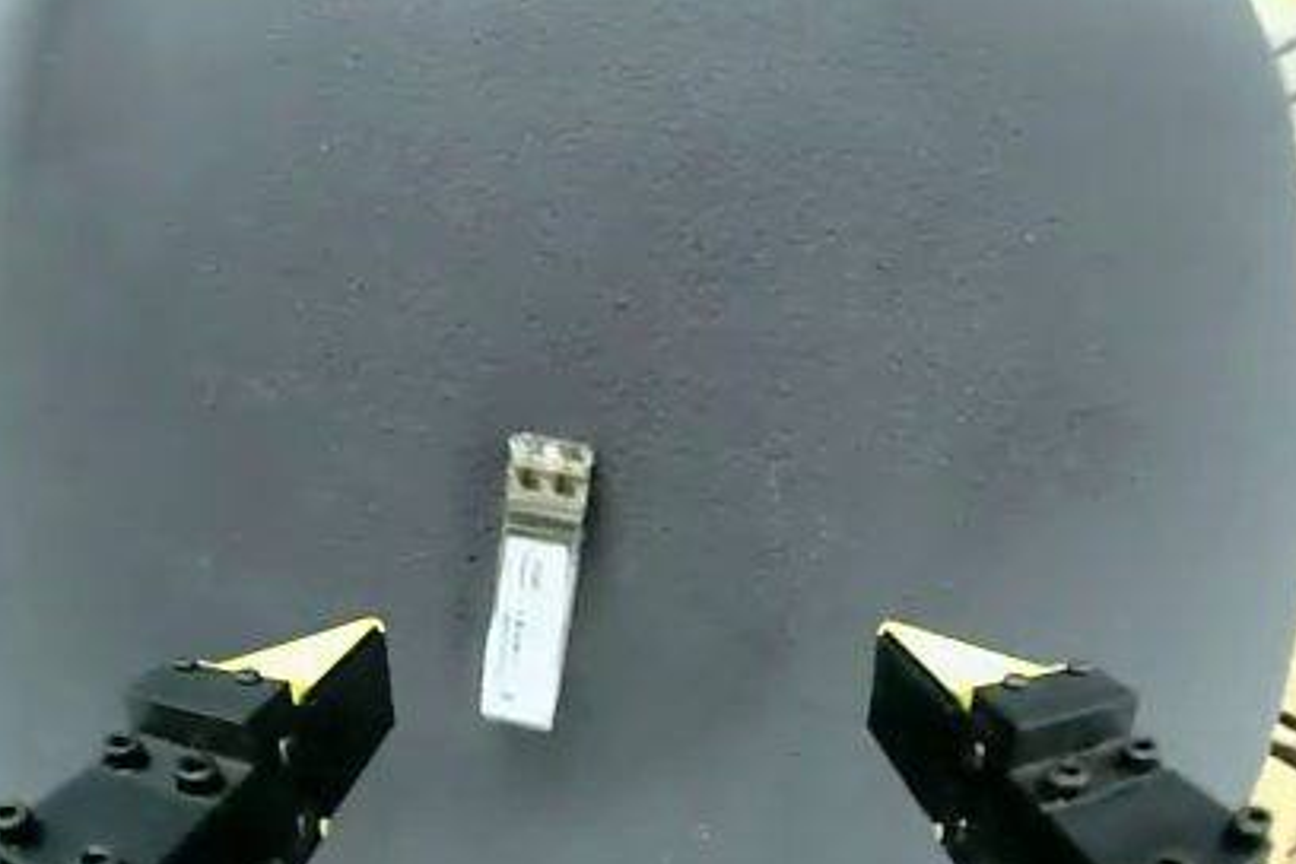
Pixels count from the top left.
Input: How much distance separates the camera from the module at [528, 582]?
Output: 0.115 m.
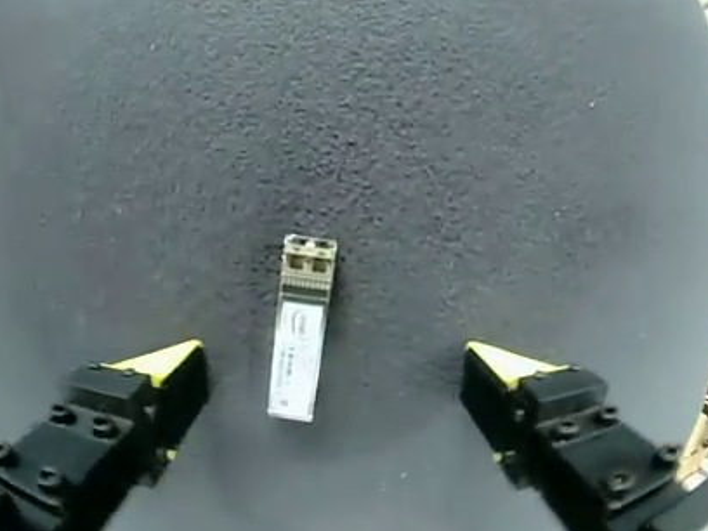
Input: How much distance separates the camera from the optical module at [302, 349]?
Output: 0.094 m.
